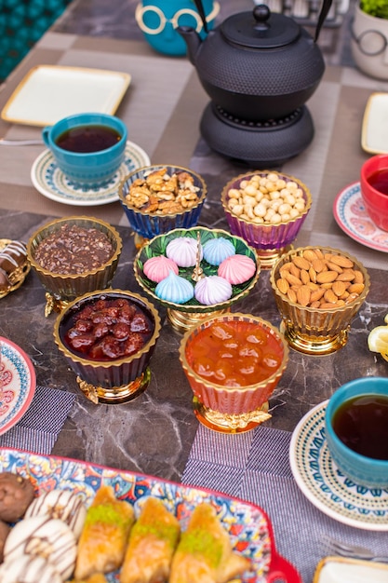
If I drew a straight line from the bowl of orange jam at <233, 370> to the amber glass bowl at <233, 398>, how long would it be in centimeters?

2.9 centimeters

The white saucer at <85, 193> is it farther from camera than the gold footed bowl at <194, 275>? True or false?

true

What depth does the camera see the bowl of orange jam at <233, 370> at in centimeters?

99.3 centimeters

